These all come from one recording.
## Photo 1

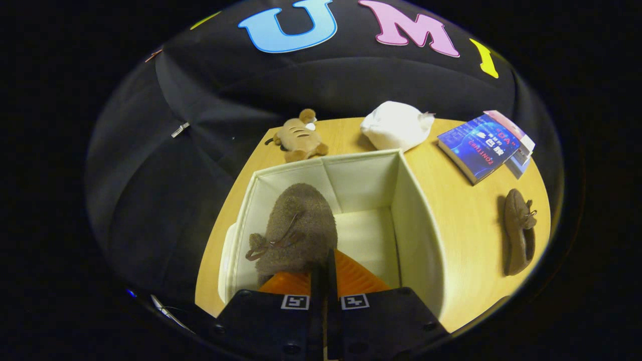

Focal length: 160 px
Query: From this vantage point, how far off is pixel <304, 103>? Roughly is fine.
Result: approximately 56 cm
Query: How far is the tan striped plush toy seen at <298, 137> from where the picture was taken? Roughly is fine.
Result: approximately 43 cm
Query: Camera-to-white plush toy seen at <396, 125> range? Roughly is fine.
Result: approximately 31 cm
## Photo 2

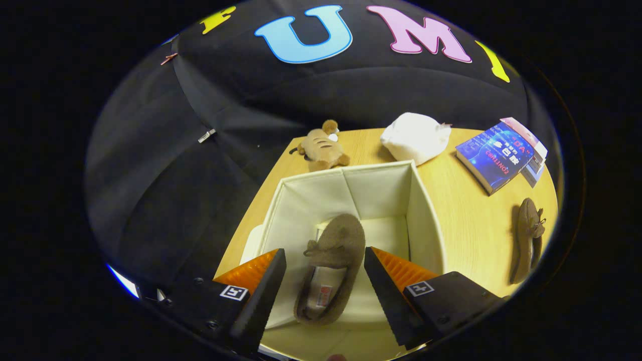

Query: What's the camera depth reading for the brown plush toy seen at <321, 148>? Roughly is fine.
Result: approximately 47 cm
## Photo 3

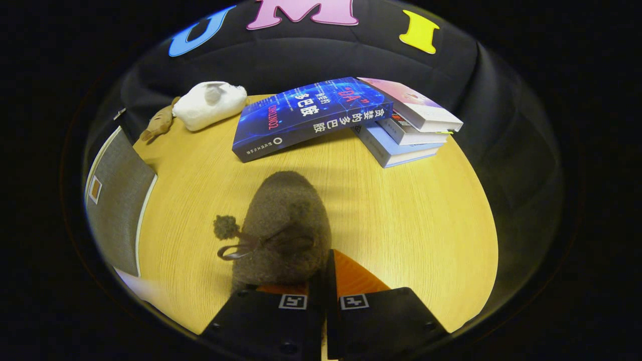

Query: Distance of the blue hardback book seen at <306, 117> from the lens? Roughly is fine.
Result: approximately 22 cm
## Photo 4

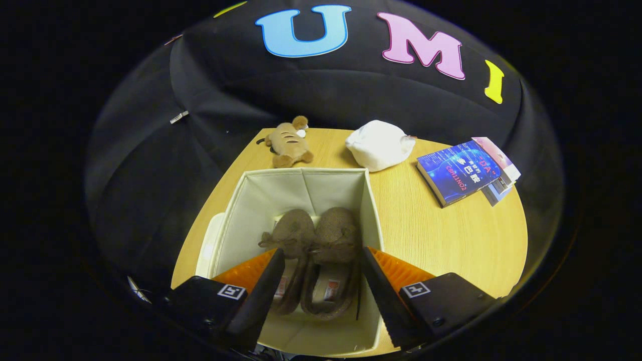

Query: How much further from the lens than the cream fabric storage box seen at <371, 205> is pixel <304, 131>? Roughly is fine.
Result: approximately 38 cm
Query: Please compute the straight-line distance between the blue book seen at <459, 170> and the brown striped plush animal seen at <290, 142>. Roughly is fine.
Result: approximately 50 cm
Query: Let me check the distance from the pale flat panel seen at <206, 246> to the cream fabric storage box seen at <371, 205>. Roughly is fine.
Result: approximately 42 cm
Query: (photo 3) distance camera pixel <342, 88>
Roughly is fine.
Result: approximately 26 cm
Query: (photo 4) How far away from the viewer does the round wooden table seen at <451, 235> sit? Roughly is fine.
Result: approximately 29 cm
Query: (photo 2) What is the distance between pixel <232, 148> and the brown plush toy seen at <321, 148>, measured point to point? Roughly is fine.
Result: approximately 55 cm
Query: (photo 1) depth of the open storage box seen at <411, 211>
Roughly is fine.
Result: approximately 17 cm
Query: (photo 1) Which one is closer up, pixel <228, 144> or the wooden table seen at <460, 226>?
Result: the wooden table seen at <460, 226>
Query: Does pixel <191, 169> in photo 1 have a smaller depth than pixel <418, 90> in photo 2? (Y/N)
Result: N
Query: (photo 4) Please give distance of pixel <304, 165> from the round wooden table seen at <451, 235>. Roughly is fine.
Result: approximately 46 cm
